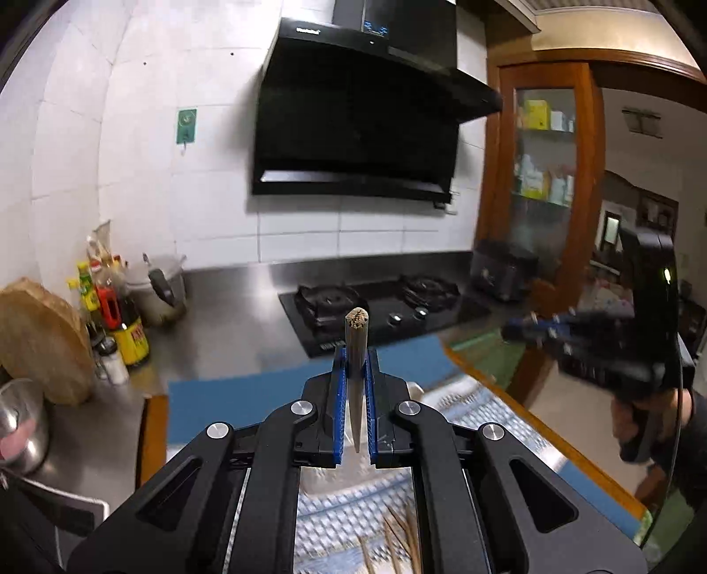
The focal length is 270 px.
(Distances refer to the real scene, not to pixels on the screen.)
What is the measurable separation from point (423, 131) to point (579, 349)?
1119mm

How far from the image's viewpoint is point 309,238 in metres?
1.069

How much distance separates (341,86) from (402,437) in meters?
1.006

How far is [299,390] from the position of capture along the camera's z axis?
0.531 meters

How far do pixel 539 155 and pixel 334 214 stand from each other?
3.637 feet

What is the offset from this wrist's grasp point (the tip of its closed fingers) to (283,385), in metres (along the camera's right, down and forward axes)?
(-0.153, 0.177, 0.404)

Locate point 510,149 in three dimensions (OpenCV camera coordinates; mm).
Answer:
(836, -735, 1174)

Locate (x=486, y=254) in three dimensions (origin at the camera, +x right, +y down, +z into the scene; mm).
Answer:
(591, -140, 1135)

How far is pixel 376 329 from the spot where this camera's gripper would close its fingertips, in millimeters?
729

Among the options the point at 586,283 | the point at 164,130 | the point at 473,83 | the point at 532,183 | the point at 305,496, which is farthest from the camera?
the point at 532,183

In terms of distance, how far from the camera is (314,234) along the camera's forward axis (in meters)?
1.074

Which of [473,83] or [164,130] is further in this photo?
[473,83]

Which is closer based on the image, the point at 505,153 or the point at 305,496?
the point at 305,496

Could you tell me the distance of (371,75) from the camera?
69.0cm

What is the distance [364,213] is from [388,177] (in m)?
0.186

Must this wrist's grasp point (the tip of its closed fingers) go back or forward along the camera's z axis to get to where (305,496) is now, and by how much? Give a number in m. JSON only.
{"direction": "forward", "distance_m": 0.183}

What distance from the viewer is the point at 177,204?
0.788 meters

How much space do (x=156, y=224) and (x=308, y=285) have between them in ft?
2.176

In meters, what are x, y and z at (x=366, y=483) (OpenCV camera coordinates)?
(0.016, 0.307, 0.341)

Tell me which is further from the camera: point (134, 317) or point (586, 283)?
point (586, 283)

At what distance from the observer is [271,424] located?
6.7 centimetres

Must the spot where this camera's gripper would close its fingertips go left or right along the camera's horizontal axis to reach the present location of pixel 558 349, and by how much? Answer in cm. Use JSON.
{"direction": "right", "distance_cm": 14.2}

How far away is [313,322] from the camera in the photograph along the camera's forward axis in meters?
0.854

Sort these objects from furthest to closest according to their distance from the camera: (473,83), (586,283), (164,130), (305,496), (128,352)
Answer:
(586,283), (473,83), (164,130), (128,352), (305,496)

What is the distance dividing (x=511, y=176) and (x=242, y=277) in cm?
141.3

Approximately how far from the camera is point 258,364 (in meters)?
0.637

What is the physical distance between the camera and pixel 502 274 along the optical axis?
42.15 inches
